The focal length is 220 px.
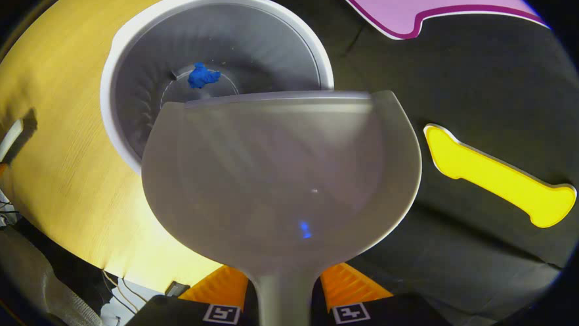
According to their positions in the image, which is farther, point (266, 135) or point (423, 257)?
point (423, 257)

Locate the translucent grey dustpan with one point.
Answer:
[282,182]

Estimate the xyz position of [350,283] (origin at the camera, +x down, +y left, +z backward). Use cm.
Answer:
(7.4, -3.4, -9.3)

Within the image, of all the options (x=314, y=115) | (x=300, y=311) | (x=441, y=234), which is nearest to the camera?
(x=300, y=311)

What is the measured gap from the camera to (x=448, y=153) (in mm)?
259

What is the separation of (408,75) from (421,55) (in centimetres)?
4.6

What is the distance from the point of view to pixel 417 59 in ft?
0.538

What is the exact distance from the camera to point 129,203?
33.8 centimetres

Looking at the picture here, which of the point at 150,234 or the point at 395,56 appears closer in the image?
the point at 395,56

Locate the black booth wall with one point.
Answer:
(453, 84)

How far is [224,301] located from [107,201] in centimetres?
41.9

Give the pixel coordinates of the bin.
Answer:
(117, 58)

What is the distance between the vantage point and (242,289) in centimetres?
9.0

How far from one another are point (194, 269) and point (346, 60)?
0.660 m

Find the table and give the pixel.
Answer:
[59, 91]

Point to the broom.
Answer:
(8, 142)

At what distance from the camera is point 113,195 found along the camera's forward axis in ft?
1.037

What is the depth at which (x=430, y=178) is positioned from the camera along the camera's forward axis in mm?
399

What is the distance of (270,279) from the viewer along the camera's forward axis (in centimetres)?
9.8

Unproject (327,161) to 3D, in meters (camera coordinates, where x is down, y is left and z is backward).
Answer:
(-0.002, -0.032, -0.175)

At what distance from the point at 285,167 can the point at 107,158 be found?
14.73 inches

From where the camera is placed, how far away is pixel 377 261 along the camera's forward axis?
65.9 cm
